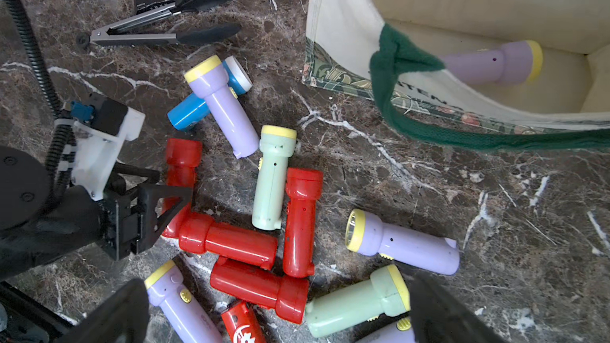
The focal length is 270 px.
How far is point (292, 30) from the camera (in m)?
0.382
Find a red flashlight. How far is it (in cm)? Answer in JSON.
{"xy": [270, 291], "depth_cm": 31.6}
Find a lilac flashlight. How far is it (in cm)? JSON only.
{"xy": [169, 296], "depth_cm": 32.9}
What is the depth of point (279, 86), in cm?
37.7
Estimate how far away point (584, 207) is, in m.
0.313
